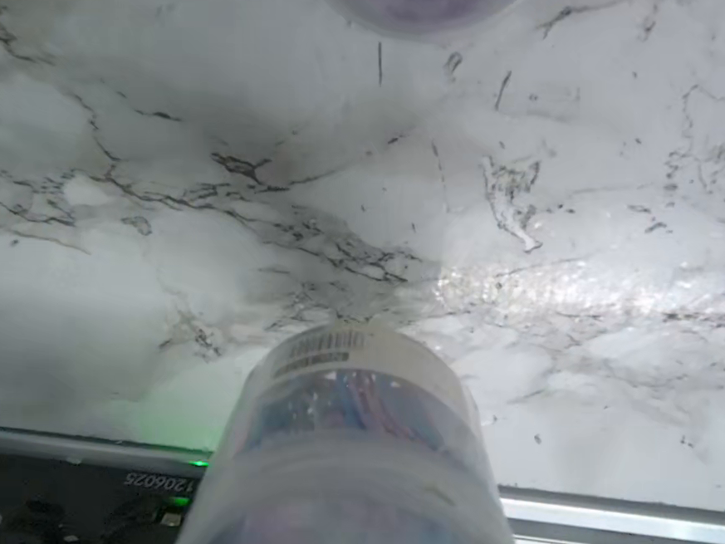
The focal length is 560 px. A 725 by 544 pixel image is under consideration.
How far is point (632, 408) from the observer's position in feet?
0.635

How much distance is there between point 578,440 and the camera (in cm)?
19.9

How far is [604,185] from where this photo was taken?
0.548 ft

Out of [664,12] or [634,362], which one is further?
[634,362]

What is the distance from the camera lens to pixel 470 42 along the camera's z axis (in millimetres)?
155

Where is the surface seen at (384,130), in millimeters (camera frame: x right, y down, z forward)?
(6, -38, 164)

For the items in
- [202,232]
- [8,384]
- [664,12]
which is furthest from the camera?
[8,384]

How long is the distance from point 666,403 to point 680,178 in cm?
7.2

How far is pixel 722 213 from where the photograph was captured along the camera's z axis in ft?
0.552

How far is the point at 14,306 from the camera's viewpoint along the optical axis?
0.192 metres

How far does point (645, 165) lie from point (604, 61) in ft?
0.100

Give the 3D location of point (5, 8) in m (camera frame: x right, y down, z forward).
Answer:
(-0.102, -0.070, 0.157)

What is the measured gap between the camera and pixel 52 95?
0.541 feet

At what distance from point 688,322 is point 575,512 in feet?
0.259

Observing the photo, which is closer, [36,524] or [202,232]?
[202,232]

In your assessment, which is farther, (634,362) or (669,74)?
(634,362)

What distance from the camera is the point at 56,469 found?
21.0cm

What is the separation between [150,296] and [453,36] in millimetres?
123

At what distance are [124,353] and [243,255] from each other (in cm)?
6.0

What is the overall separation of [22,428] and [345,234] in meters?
0.152

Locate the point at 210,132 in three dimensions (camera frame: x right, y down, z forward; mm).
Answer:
(-46, -39, 167)

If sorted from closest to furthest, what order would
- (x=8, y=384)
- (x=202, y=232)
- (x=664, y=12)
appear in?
(x=664, y=12) < (x=202, y=232) < (x=8, y=384)

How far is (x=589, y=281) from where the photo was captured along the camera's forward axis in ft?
0.584
